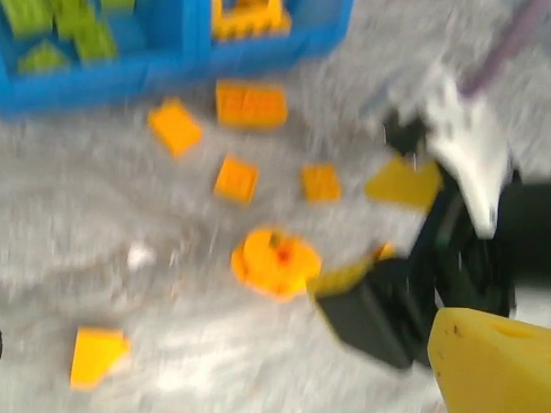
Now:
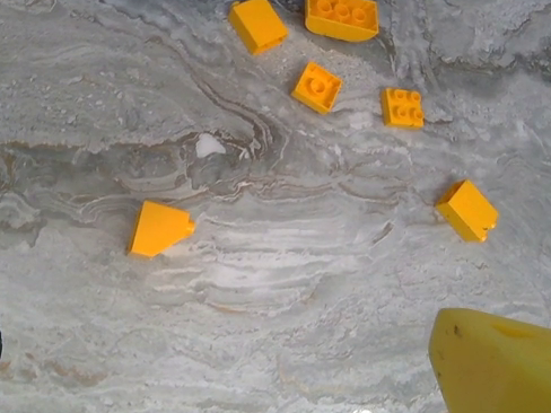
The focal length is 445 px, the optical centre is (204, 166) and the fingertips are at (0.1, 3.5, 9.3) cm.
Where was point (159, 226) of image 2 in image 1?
[94, 354]
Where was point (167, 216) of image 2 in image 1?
[101, 341]
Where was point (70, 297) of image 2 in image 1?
out of view
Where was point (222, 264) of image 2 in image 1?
[165, 369]
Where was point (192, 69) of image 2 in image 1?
[116, 183]
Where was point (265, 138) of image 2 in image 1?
[193, 235]
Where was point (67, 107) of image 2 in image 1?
out of view
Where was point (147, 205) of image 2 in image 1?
[80, 335]
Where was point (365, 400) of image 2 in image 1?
out of view
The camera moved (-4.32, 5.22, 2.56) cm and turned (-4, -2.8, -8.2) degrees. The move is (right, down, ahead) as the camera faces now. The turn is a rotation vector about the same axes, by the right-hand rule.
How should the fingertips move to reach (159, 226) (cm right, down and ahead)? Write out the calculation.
Match in image 1: (94, 354)
Lens distortion: small
With the camera's turn undone = (94, 354) rotated by (4, 2.8, 8.2) degrees = (97, 301)
Parallax in y = 301 - 226 = 75 px
Pixels from centre = 301 - 166 = 135 px
Depth = (focal length · move down - pixels from centre · move ahead) / parallax = (445 · 5.22 - 135 · 2.56) / 75 = (2322.9 - 345.6) / 75 = 1977.3 / 75 = 26.4 cm
Right of the camera = (x - centre x) · depth / focal length = (159 - 204) · 26.4 / 445 = -2.7 cm
Down from the camera = (y - centre y) · depth / focal length = (226 - 166) · 26.4 / 445 = 3.6 cm
From the fingertips = (right, down, depth) - fingertips = (-2.7, 3.6, 26.4) - (0.1, 3.5, 9.3) = (-2.8, 0.1, 17.1) cm
Between the fingers? no
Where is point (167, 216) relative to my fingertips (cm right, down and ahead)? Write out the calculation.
Match in image 1: (101, 341)
Lens distortion: small
With the camera's turn undone = (101, 341) rotated by (4, 2.8, 8.2) degrees = (105, 290)
Parallax in y = 290 - 216 = 74 px
Pixels from centre = 290 - 166 = 124 px
Depth = (focal length · move down - pixels from centre · move ahead) / parallax = (445 · 5.22 - 124 · 2.56) / 74 = (2322.9 - 317.44) / 74 = 2005.46 / 74 = 27.1 cm
Right of the camera = (x - centre x) · depth / focal length = (167 - 204) · 27.1 / 445 = -2.3 cm
Down from the camera = (y - centre y) · depth / focal length = (216 - 166) · 27.1 / 445 = 3.0 cm
From the fingertips = (right, down, depth) - fingertips = (-2.3, 3.0, 27.1) - (0.1, 3.5, 9.3) = (-2.4, -0.5, 17.8) cm
Between the fingers? no
